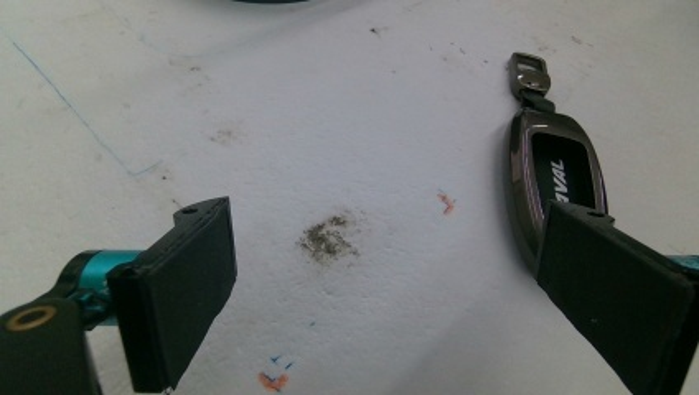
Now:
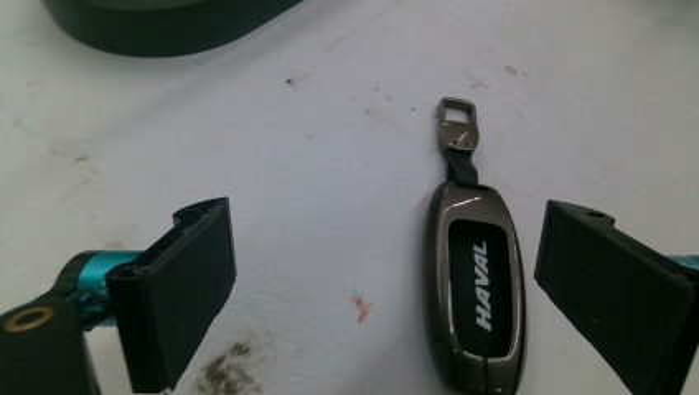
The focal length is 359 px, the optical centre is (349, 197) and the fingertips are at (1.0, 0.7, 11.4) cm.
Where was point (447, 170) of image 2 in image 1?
[523, 105]
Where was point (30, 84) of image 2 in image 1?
[152, 13]
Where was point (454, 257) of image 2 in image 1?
[537, 161]
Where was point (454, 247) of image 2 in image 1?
[536, 154]
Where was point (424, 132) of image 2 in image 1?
[497, 79]
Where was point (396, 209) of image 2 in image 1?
[475, 133]
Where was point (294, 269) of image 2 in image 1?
[384, 167]
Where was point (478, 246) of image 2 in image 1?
[556, 162]
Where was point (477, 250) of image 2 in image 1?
[554, 166]
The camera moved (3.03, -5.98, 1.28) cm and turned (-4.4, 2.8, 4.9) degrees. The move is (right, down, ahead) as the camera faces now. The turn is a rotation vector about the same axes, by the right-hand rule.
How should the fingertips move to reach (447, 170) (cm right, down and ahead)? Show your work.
Same point in image 1: (523, 105)
Lens distortion: small
With the camera's turn undone = (523, 105) rotated by (4.4, -2.8, -4.9) degrees = (496, 63)
Shift in y = 63 - 170 = -107 px
Pixels from centre = 63 - 197 = -134 px
Depth = (focal length · move down - pixels from centre · move ahead) / shift = (359 · (-5.98) - (-134) · 1.28) / (-107) = (-2146.82 - (-171.52)) / (-107) = -1975.3 / (-107) = 18.5 cm
Right of the camera = (x - centre x) · depth / focal length = (447 - 349) · 18.5 / 359 = 5.1 cm
Down from the camera = (y - centre y) · depth / focal length = (170 - 197) · 18.5 / 359 = -1.4 cm
From the fingertips = (right, down, depth) - fingertips = (5.1, -1.4, 18.5) - (1.0, 0.7, 11.4) = (4.1, -2.1, 7.1) cm
Between the fingers? no
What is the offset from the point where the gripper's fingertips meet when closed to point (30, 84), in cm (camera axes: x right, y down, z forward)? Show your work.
Same point in image 1: (152, 13)
Lens distortion: small
With the camera's turn undone = (152, 13) rotated by (4.4, -2.8, -4.9) degrees = (102, -10)
Shift in y = -10 - 84 = -94 px
Pixels from centre = -10 - 197 = -207 px
Depth = (focal length · move down - pixels from centre · move ahead) / shift = (359 · (-5.98) - (-207) · 1.28) / (-94) = (-2146.82 - (-264.96)) / (-94) = -1881.86 / (-94) = 20.0 cm
Right of the camera ≈ -18.0 cm
Down from the camera ≈ -6.4 cm
From the fingertips = (right, down, depth) - fingertips = (-18.0, -6.4, 20.0) - (1.0, 0.7, 11.4) = (-19.0, -7.1, 8.6) cm
Between the fingers? no
